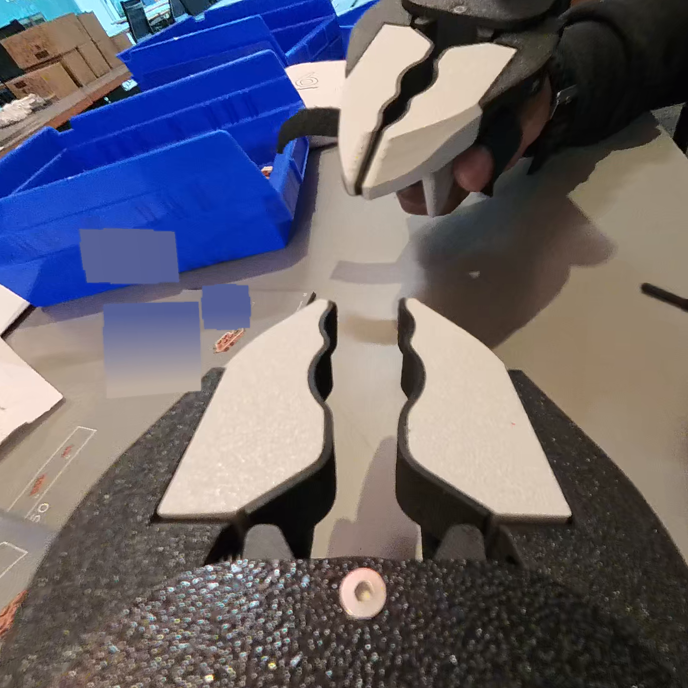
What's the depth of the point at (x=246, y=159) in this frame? 263 mm
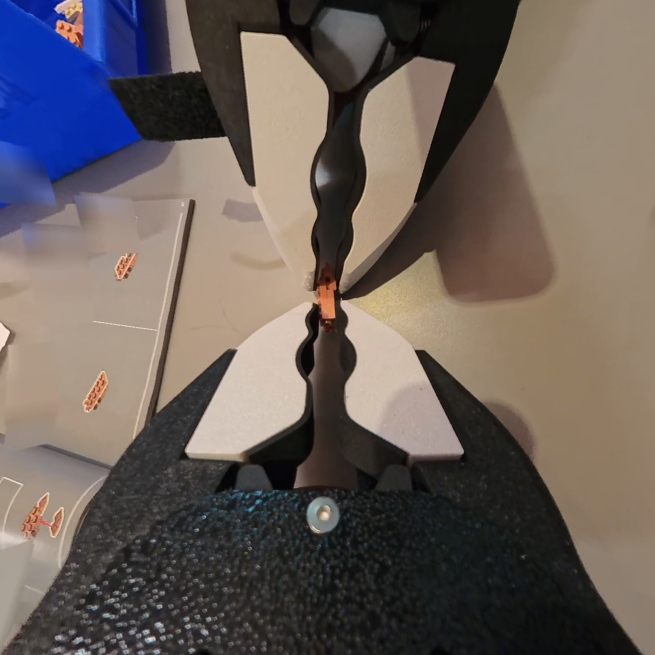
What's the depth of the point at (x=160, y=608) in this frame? 39 mm
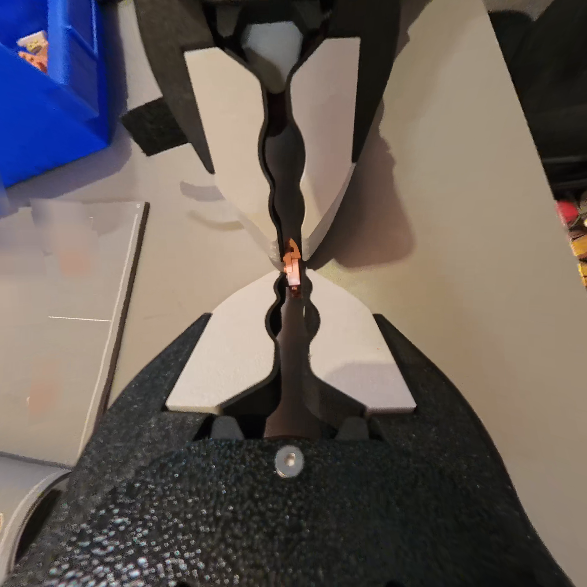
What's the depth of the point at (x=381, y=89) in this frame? 97 mm
